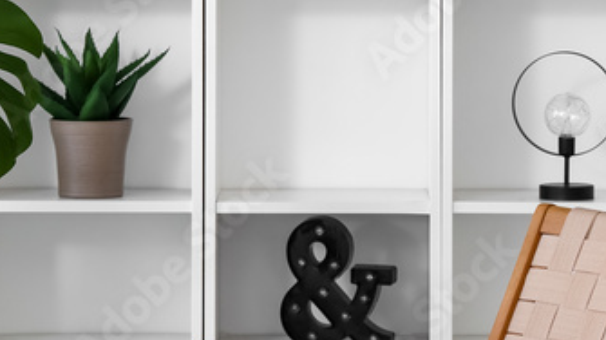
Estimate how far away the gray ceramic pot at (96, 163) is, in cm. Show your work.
Opposite edges: (50, 126), (132, 126)
Actual size: about 16.0 cm
Apparent size = 132 - 50 = 82 px
Focal length: about 1690 px
Distance from the camera = focal length * actual size / apparent size = 1690 * 16.0 / 82 = 329.8 cm
